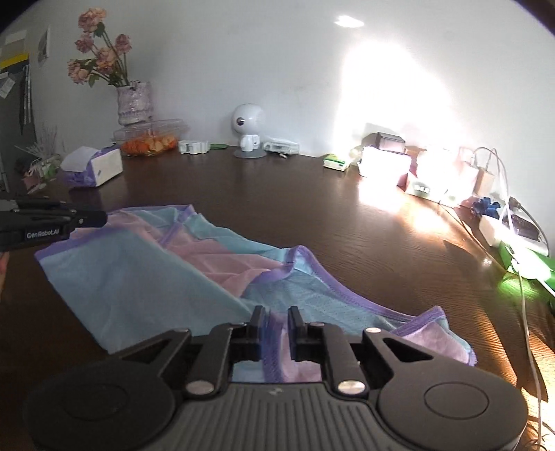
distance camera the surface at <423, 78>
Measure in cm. Roughly 39.2 centimetres.
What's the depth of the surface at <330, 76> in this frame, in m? Maybe 0.492 metres.
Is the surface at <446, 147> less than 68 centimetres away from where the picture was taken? yes
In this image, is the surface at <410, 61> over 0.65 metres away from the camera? no
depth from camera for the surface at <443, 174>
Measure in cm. 41.8 centimetres or so.
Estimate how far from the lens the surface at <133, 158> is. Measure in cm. Around 65.4 centimetres.
